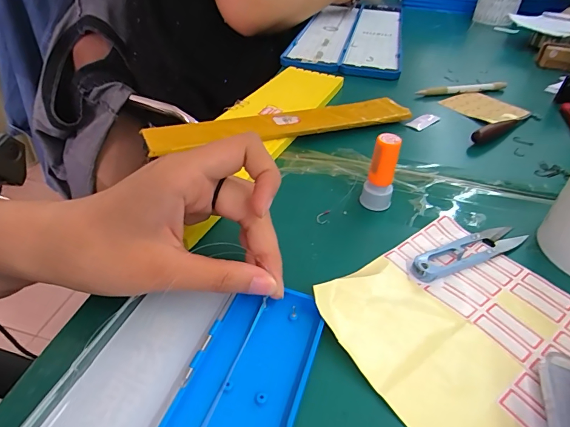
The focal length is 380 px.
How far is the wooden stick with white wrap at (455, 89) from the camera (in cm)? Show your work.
Endpoints: (415, 92), (507, 85)
Physical size ≈ 13.0 cm
Size in the image = √((507 - 415)² + (92 - 85)²) = 92 px
Distance = focal length · physical size / size in the image = 380 · 13.0 / 92 = 53.7 cm
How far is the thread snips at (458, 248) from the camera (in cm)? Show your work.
Endpoints: (417, 279), (526, 235)
Physical size ≈ 8.3 cm
Size in the image = √((526 - 417)² + (279 - 235)²) = 118 px
Distance = focal length · physical size / size in the image = 380 · 8.3 / 118 = 26.7 cm
